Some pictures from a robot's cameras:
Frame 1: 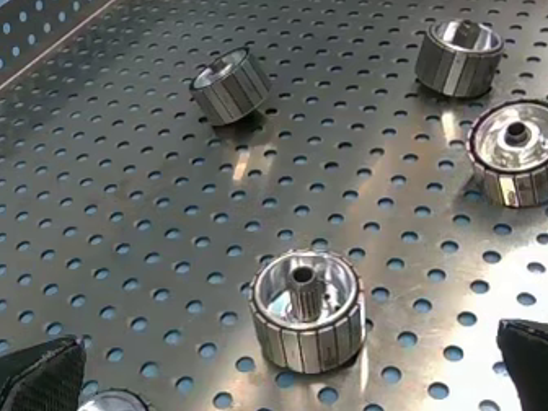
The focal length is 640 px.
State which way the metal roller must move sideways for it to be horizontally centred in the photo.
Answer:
left
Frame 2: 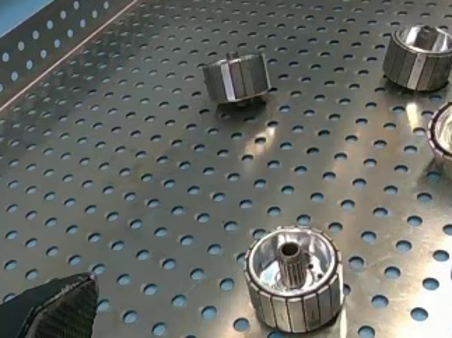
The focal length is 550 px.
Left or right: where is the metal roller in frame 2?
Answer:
right
